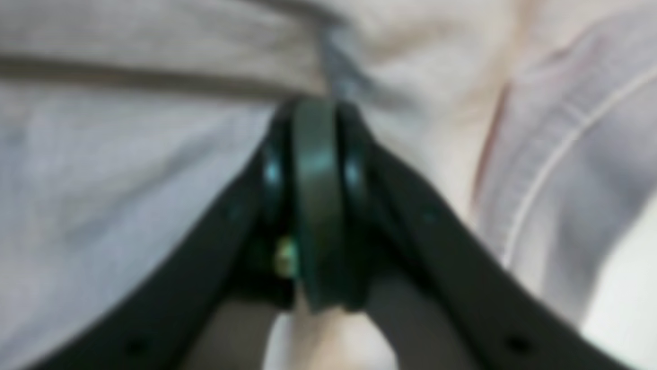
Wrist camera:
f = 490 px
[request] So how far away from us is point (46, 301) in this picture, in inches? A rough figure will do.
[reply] 5
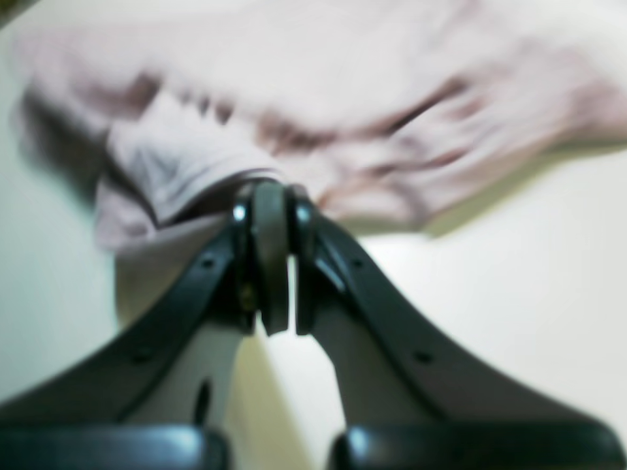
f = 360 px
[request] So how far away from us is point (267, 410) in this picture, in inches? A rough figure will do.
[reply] 9
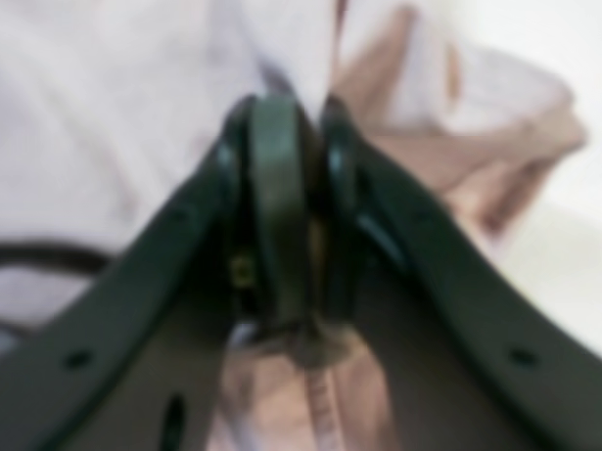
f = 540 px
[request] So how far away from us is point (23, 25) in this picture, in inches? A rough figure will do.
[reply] 6
